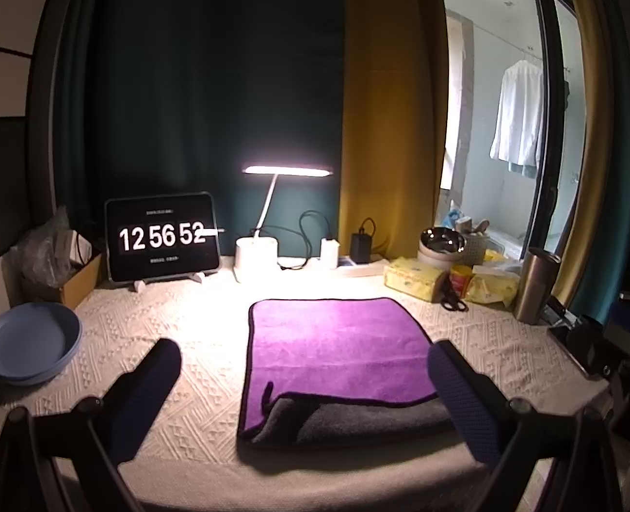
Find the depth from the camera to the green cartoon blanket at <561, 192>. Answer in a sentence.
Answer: There isn't a green cartoon blanket in this view.
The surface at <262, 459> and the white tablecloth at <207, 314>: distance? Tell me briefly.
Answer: Around 29.3 cm.
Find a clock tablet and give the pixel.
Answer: <162, 236>
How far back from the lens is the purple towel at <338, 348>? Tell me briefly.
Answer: Somewhere near 43.7 cm.
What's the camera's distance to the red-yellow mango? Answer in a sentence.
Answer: No red-yellow mango in view, so I can't say.
